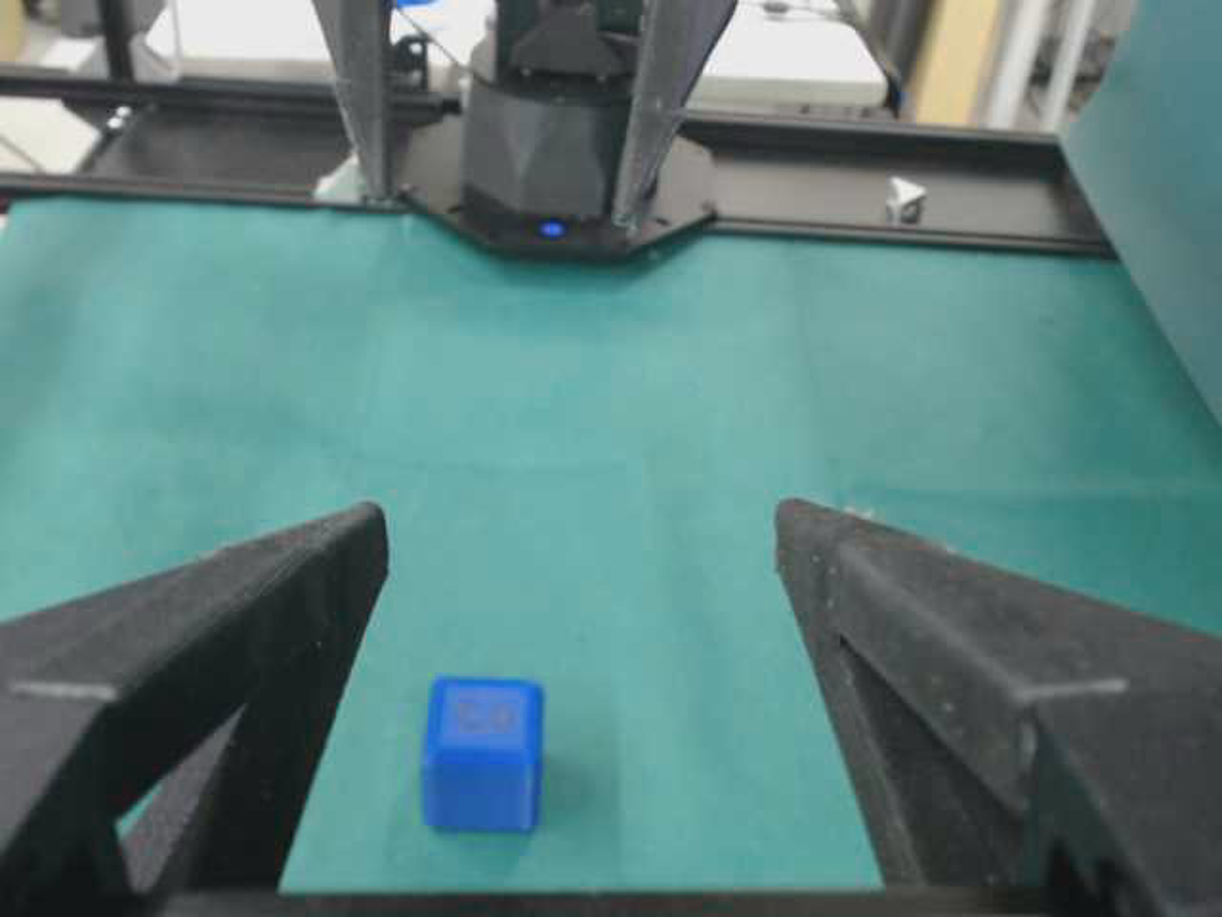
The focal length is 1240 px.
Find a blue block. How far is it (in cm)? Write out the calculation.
Position in the image: (482, 772)
Opposite edges: (480, 830), (484, 680)
Size in the image = √((484 − 480)² + (830 − 680)²) = 150 px
True size ≈ 5.3 cm
Distance from the camera = focal length × true size ÷ size in the image = 1240 × 5.3 ÷ 150 = 43.8 cm
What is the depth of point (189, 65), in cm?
94.4
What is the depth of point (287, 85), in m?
0.849
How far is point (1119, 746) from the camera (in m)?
0.086
